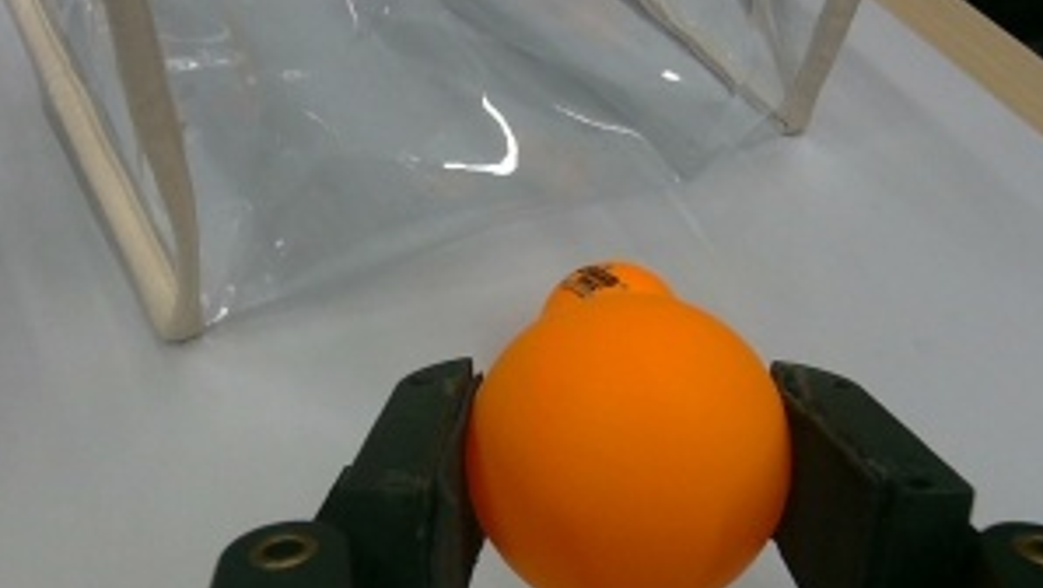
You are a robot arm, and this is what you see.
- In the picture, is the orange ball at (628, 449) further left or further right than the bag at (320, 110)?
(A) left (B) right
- B
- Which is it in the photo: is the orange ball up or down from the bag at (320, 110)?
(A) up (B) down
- B
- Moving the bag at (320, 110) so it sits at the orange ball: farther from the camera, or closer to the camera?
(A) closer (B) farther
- A
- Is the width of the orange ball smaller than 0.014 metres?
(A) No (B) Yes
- A
